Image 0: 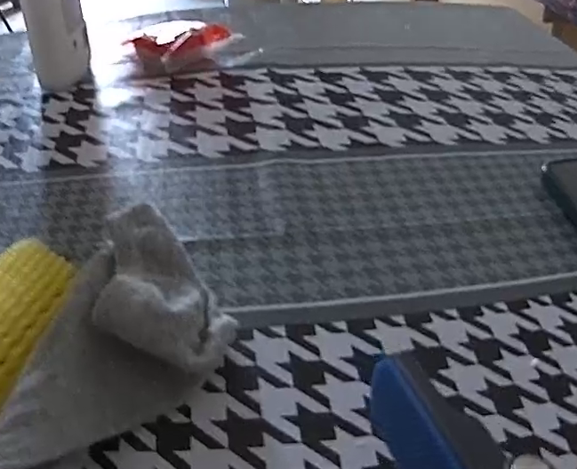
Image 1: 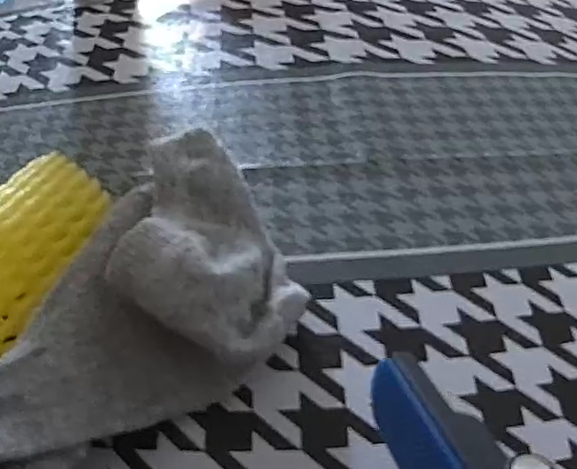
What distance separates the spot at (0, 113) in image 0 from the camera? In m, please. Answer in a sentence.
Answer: The camera is separated from the spot at (0, 113) in image 0 by 0.344 meters.
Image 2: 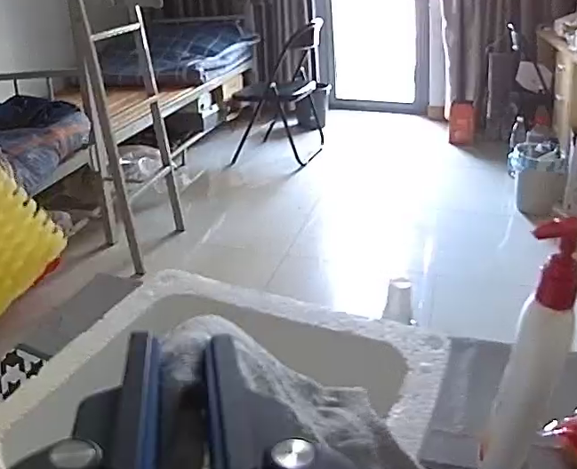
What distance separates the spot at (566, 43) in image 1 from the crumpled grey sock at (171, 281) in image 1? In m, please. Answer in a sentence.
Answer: The 3D distance between the spot at (566, 43) in image 1 and the crumpled grey sock at (171, 281) in image 1 comes to 0.262 meters.
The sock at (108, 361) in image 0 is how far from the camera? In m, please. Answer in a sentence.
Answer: Judging by eye, the sock at (108, 361) in image 0 is 0.167 meters from the camera.
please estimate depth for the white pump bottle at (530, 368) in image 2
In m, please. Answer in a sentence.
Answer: In camera coordinates, the white pump bottle at (530, 368) in image 2 has a depth of 0.307 meters.
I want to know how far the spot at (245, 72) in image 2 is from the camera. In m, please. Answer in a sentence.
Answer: From where the picture was taken, the spot at (245, 72) in image 2 is about 3.611 meters away.
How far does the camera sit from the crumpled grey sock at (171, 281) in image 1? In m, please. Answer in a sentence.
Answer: The range from the camera to the crumpled grey sock at (171, 281) in image 1 is 0.119 meters.
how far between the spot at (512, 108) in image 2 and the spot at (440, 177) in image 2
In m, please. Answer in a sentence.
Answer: Measured point to point, the spot at (512, 108) in image 2 and the spot at (440, 177) in image 2 are 0.654 meters apart.
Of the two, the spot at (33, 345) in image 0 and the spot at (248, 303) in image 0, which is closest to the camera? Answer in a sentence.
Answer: The spot at (33, 345) in image 0 and the spot at (248, 303) in image 0 differ in depth, and the closer of them is the spot at (33, 345) in image 0.
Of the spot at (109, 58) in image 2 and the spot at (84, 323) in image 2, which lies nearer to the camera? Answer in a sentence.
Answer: Comparing how far the spot at (109, 58) in image 2 and the spot at (84, 323) in image 2 are from the camera, the nearer is the spot at (84, 323) in image 2.
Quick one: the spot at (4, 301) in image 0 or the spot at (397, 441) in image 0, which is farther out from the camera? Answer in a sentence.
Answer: Between the spot at (397, 441) in image 0 and the spot at (4, 301) in image 0, the one lying at greater depth is the spot at (4, 301) in image 0.
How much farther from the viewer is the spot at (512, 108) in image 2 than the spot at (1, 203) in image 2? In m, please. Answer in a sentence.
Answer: The front-to-back separation from the spot at (1, 203) in image 2 back to the spot at (512, 108) in image 2 is 2.738 meters.
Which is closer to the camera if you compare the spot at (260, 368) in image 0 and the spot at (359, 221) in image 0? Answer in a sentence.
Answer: For the spot at (260, 368) in image 0 versus the spot at (359, 221) in image 0, closer to the camera is the spot at (260, 368) in image 0.
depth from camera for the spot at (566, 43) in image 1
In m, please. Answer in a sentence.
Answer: The spot at (566, 43) in image 1 sits 0.265 meters from the camera.
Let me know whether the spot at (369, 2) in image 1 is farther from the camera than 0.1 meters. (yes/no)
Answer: yes
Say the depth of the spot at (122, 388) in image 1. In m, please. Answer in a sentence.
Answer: The estimated depth of the spot at (122, 388) in image 1 from the camera is 0.121 meters.
